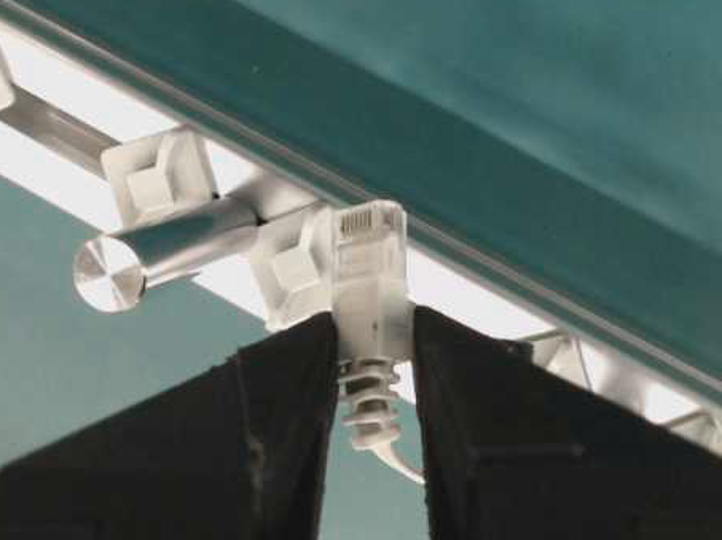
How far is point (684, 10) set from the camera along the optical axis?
0.206 m

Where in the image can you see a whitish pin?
(292, 273)

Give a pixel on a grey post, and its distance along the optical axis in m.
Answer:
(168, 254), 0.163 m

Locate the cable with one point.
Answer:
(370, 324)

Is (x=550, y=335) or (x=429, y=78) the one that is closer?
(x=550, y=335)

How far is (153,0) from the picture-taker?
23.4 cm

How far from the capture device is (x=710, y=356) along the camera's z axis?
0.214 m

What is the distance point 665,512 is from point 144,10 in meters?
0.188

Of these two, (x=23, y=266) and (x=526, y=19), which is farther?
(x=23, y=266)

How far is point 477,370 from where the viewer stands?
0.116 metres

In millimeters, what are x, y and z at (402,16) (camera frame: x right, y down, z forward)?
(9, -53, 220)

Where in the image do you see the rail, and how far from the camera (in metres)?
[518, 306], 0.194 metres

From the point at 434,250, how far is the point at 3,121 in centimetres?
9.2

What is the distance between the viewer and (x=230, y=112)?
9.14 inches

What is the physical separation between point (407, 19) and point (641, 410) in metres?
0.094

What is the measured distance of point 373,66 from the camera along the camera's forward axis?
0.223 metres

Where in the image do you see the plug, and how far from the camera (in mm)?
[370, 266], 159 mm

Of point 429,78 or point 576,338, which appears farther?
point 429,78

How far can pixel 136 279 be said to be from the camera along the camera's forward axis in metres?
0.155

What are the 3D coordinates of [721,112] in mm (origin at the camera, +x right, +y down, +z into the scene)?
(72, -32, 207)

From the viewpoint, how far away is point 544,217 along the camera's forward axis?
0.718 feet
